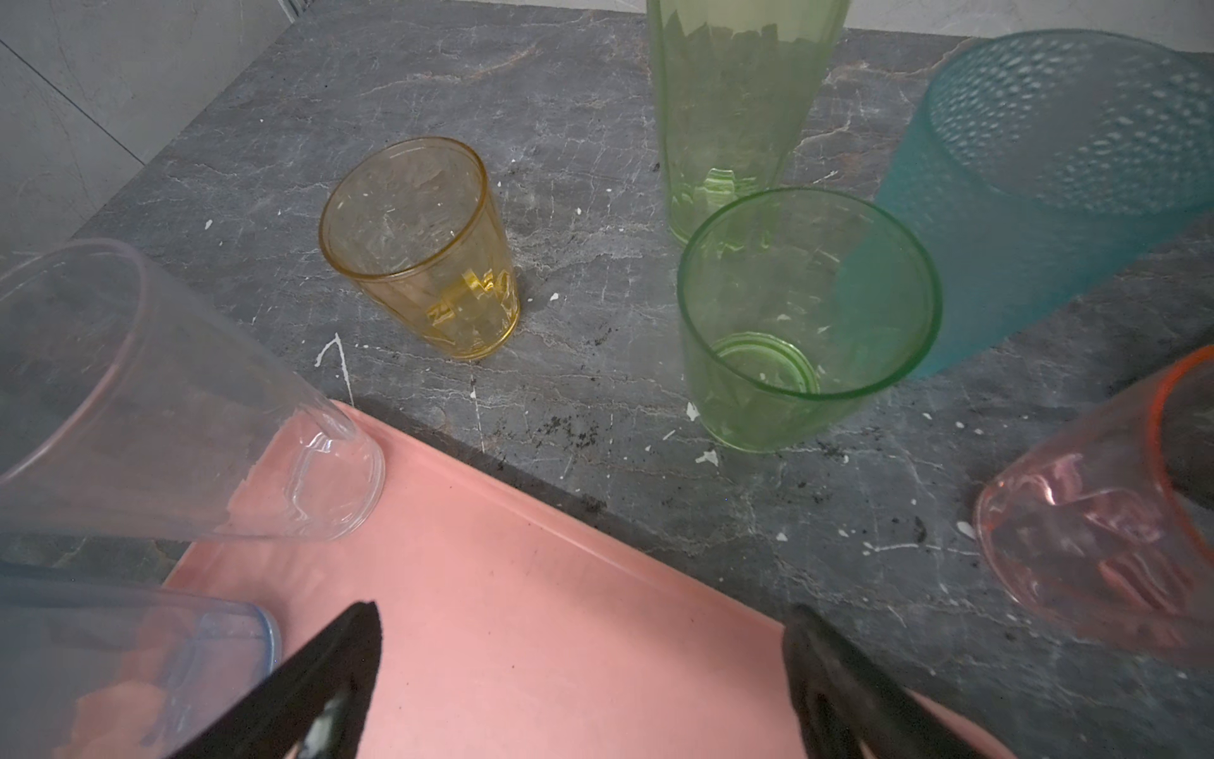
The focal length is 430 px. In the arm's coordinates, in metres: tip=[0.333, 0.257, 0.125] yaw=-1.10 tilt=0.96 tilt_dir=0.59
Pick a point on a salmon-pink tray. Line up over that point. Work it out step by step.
Salmon-pink tray: at (558, 646)
Spot straight below the gripper: (615, 620)
Error right in the image ≈ -0.026 m
Error up in the image ≈ -0.009 m
Image right, in the arm's axes = (cos(yaw), sin(yaw)) = (cos(-1.10), sin(-1.10)) = (0.454, -0.891)
Image up, in the arm's axes = (-sin(yaw), cos(yaw)) = (0.891, 0.454)
Move = error right × image right + error up × image up = -0.026 × (0.454, -0.891) + (-0.009) × (0.891, 0.454) = (-0.020, 0.019) m
Goal = tip + move = (0.333, 0.257) + (-0.020, 0.019) = (0.313, 0.276) m
Distance to move = √((-0.020)² + 0.019²) = 0.028 m
Lined up to begin with (within 0.02 m)? 0.028 ≥ 0.02, so no
